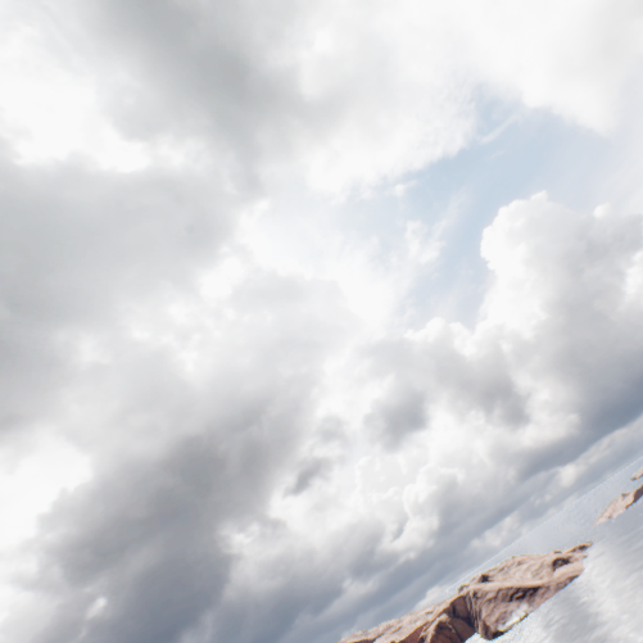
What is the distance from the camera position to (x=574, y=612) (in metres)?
79.0

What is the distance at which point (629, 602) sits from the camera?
212ft

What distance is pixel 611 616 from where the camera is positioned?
6426 centimetres

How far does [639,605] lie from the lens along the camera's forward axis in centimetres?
6101

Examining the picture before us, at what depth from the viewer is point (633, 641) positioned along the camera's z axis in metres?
52.1
